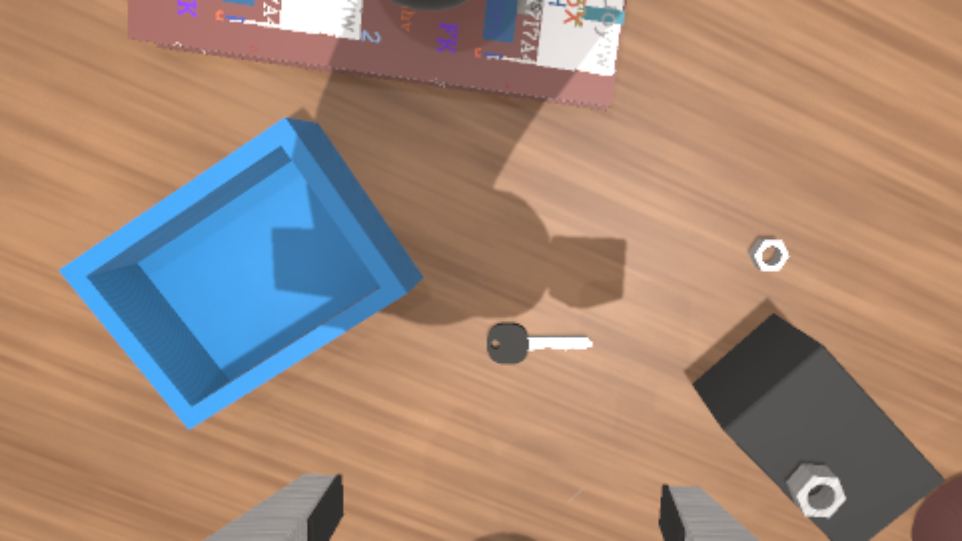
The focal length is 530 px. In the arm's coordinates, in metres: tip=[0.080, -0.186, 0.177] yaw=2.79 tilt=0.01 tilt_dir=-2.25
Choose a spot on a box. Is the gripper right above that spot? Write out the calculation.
Box: pixel (815, 426)
Spot straight below the gripper: (521, 337)
Offset right in the picture ≈ 0.112 m
Offset up in the picture ≈ -0.018 m
Picture right, in the arm's axes = (cos(yaw), sin(yaw)) = (cos(2.79), sin(2.79)) = (-0.939, 0.344)
Picture up, in the arm's axes = (-sin(yaw), cos(yaw)) = (-0.344, -0.939)
Move = offset right · picture right + offset up · picture up = 0.112 · (-0.939, 0.344) + (-0.018) · (-0.344, -0.939) = (-0.099, 0.055) m
Target = tip + move = (0.080, -0.186) + (-0.099, 0.055) = (-0.019, -0.131) m
Length of the move = √((-0.099)² + 0.055²) = 0.113 m
Lined up (within 0.02 m)? 0.113 ≥ 0.02, so no
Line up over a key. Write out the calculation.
Key: pixel (523, 342)
Spot straight below the gripper: (521, 337)
Offset right in the picture ≈ 0.002 m
Offset up in the picture ≈ -0.002 m
Picture right, in the arm's axes = (cos(yaw), sin(yaw)) = (cos(2.79), sin(2.79)) = (-0.939, 0.344)
Picture up, in the arm's axes = (-sin(yaw), cos(yaw)) = (-0.344, -0.939)
Move = offset right · picture right + offset up · picture up = 0.002 · (-0.939, 0.344) + (-0.002) · (-0.344, -0.939) = (-0.001, 0.003) m
Target = tip + move = (0.080, -0.186) + (-0.001, 0.003) = (0.079, -0.183) m
Length of the move = √((-0.001)² + 0.003²) = 0.003 m
Lined up before moving (within 0.02 m)? 0.003 < 0.02, so yes
